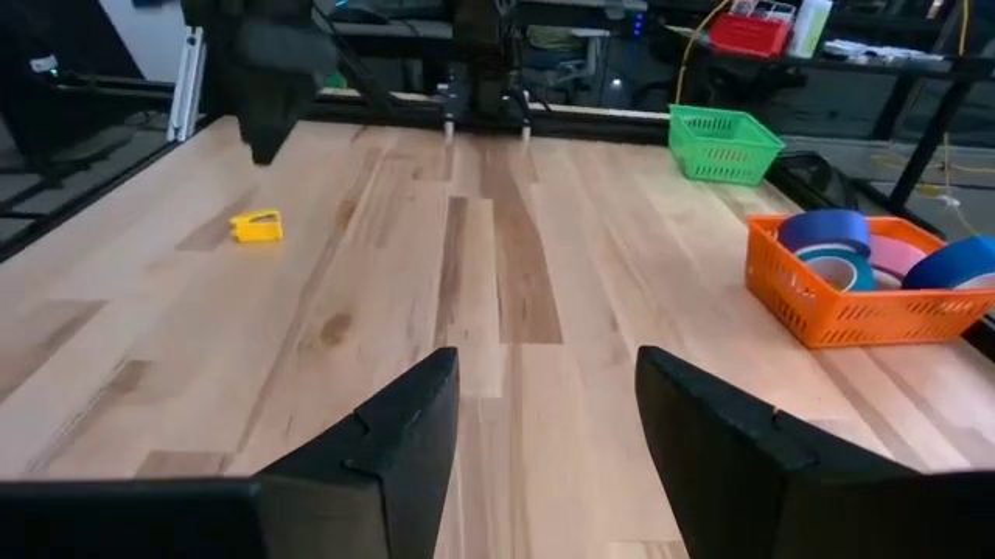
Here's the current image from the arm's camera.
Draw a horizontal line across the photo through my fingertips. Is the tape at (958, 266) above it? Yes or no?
Yes.
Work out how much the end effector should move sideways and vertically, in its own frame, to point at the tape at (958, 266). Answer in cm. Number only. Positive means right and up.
28.9, -5.3
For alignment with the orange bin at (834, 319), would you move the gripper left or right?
right
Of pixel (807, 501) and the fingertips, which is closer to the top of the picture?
The fingertips.
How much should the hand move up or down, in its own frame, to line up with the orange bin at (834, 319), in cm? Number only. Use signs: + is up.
-8.8
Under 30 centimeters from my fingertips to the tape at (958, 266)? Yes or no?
No.
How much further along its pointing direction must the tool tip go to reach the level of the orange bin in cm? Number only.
21.2
